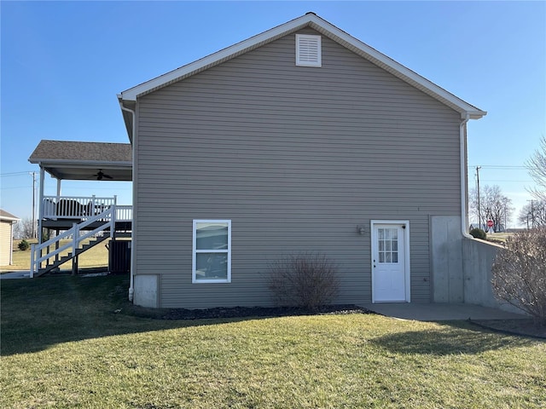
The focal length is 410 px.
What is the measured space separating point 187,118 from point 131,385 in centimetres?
678

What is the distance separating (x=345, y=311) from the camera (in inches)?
356

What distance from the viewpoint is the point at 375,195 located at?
10570mm

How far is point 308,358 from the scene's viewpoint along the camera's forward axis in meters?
5.34

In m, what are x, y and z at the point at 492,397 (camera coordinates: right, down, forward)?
(2.26, 1.99, 4.21)

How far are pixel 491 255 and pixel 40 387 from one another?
30.5 ft

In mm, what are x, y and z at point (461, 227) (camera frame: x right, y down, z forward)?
(4982, 621, 10852)

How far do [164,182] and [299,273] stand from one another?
3808 mm

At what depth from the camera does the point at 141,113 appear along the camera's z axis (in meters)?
9.73

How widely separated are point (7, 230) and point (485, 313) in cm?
2476

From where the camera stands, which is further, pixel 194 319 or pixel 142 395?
pixel 194 319

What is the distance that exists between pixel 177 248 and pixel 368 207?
16.0 ft

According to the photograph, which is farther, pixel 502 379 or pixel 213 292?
pixel 213 292

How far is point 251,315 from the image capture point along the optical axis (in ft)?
28.3

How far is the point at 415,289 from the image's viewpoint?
34.9 feet

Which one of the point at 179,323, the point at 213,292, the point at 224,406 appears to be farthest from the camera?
the point at 213,292

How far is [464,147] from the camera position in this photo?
36.1 ft

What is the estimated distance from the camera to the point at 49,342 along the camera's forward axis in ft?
20.9

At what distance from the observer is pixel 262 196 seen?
10.1 m

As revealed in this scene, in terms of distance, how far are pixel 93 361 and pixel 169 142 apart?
5661 millimetres

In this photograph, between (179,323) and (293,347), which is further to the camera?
(179,323)

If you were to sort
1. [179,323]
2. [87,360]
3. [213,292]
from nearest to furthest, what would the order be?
[87,360]
[179,323]
[213,292]

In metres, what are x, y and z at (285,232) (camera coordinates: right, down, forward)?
(0.30, 0.68, 10.09)
